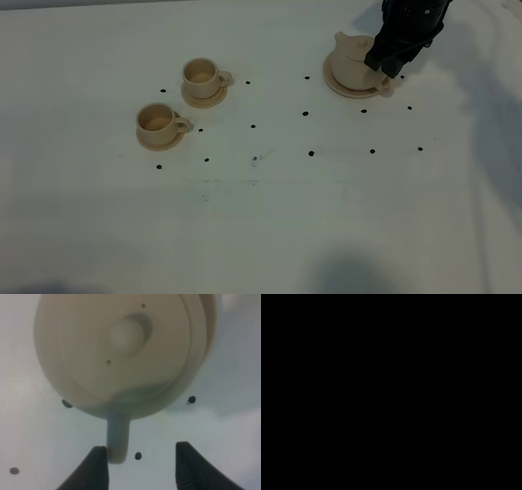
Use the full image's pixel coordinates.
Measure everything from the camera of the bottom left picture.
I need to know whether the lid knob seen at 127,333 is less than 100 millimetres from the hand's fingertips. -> Yes
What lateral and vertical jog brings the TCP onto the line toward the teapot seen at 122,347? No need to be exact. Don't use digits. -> Six millimetres left, then thirty-eight millimetres up
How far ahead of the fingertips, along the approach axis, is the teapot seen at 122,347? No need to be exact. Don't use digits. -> Sixty-four millimetres
